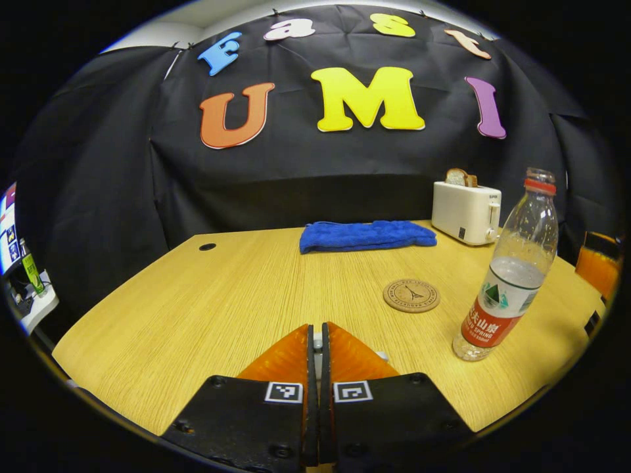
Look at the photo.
Of the white toaster at 465,211 and the wooden table at 215,295, nearest the camera position is the wooden table.
In this image, the depth of the folded blue towel at 367,235 is roughly 49 centimeters.
The direct distance between point 183,307 and the wooden table at 215,295 works out to 6 centimeters.
The image puts point 467,282 at a depth of 28 centimeters.
Looking through the camera, the round cork coaster at 411,295 is about 27 centimeters away.
